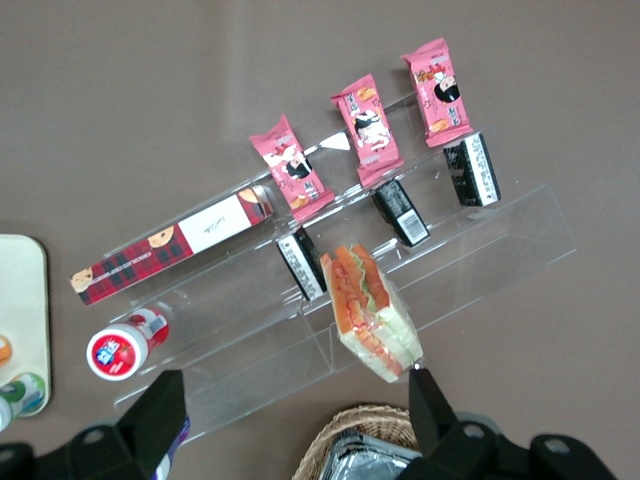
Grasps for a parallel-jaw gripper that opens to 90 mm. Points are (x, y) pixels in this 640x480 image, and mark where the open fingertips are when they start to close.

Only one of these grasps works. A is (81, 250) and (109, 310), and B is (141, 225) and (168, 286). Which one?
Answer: B

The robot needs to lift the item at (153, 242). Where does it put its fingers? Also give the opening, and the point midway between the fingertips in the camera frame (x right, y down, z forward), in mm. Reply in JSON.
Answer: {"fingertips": [[165, 222], [188, 268]], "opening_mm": 62, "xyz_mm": [-179, 6, 466]}

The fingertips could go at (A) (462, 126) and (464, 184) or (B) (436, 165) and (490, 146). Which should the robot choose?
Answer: B

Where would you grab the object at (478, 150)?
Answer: [[433, 165], [502, 175]]

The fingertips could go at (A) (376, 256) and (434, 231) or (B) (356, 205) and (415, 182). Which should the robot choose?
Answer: B

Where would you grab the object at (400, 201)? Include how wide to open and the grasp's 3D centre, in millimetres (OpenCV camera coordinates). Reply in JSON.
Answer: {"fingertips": [[363, 217], [432, 210]], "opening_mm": 77, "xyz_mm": [82, -29, 430]}

